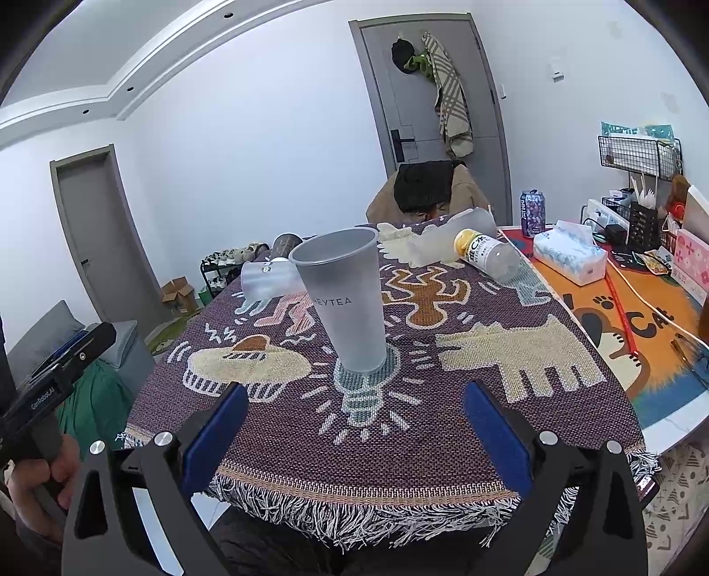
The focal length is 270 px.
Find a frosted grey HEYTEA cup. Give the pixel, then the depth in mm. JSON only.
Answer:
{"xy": [346, 301], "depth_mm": 250}

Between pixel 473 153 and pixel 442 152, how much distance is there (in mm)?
227

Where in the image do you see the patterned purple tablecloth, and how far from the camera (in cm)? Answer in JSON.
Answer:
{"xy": [443, 412], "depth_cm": 23.9}

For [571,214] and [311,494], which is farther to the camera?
[571,214]

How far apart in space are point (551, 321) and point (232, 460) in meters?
0.42

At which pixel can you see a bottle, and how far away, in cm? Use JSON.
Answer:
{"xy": [488, 255], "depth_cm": 40.0}

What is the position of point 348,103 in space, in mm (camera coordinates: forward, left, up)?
(1514, 39, 1386)

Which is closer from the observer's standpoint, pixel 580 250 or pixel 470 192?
pixel 580 250

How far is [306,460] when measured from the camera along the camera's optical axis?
0.733 ft

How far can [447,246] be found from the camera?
0.50 m

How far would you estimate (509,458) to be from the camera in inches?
2.63

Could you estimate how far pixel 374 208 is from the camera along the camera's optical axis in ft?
4.10

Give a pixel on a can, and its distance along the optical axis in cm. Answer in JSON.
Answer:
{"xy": [532, 213], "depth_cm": 51.5}

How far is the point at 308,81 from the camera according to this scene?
1.44m

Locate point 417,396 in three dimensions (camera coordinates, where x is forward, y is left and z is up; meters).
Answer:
(0.265, -0.065, -0.095)

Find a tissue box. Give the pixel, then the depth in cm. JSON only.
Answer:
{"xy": [570, 257], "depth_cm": 35.4}

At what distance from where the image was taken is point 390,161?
1.69 meters

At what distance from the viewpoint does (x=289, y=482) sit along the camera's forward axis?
20.3cm

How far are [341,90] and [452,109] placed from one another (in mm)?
766

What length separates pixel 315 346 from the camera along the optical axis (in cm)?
37.6

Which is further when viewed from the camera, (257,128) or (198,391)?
(257,128)

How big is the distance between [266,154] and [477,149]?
155.2 cm
